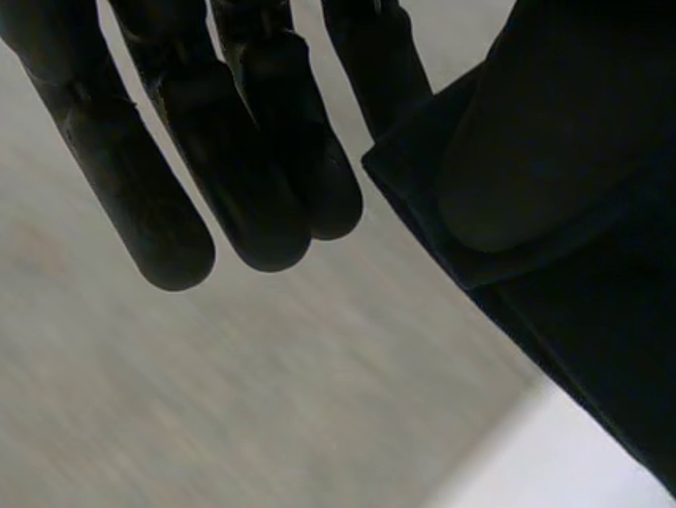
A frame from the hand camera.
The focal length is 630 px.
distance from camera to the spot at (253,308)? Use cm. 54.8
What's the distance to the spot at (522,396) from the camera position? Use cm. 58.5
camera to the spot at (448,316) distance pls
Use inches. 22.9
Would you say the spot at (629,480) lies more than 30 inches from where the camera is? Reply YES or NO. NO.
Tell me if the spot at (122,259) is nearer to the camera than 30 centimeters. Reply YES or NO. NO.
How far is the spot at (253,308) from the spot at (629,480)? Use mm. 320
